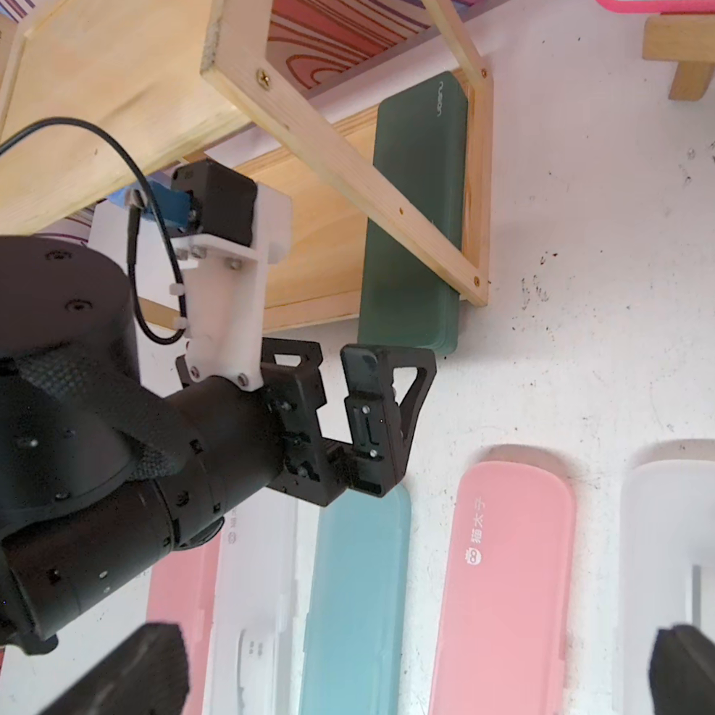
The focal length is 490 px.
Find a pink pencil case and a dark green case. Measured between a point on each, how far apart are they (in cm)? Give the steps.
Pink pencil case: pixel (500, 659), depth ~ 28.4 cm
Dark green case: pixel (422, 119), depth ~ 36.2 cm
Offset in the image plane ~ 33.6 cm
Depth offset = 36.2 - 28.4 = 7.8 cm
Distance = sqrt(offset in the image plane**2 + depth offset**2) = sqrt(33.6**2 + 7.8**2) = 34.5 cm
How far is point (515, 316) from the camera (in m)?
0.34
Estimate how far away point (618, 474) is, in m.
0.29
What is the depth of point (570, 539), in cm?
28.5
